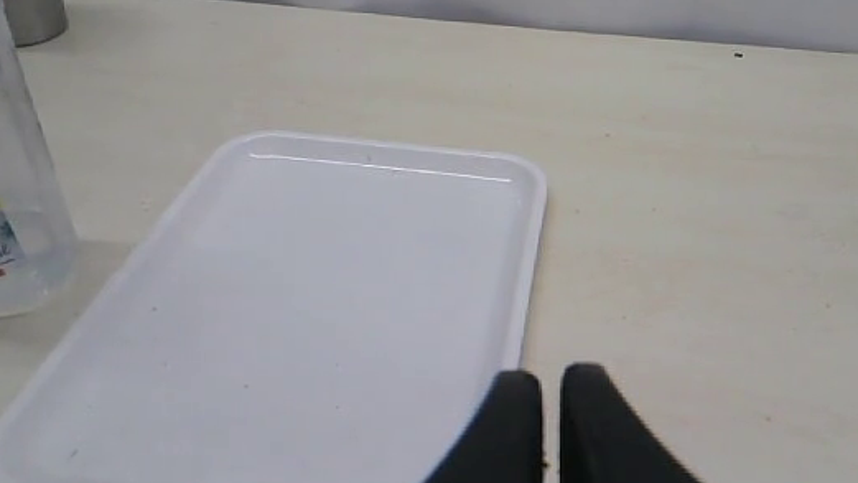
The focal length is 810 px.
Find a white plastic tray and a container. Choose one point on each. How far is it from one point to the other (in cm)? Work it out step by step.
White plastic tray: pixel (310, 327), depth ≈ 39.8 cm
Container: pixel (35, 244), depth ≈ 39.1 cm
Offset across the image ≈ 13.5 cm
Depth offset = 39.8 - 39.1 = 0.7 cm
Total distance = √(offset across the image² + depth offset²) = √(13.5² + 0.7²) = 13.5 cm
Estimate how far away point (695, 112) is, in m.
0.592
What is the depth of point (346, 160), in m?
0.513
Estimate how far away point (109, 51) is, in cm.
63.1
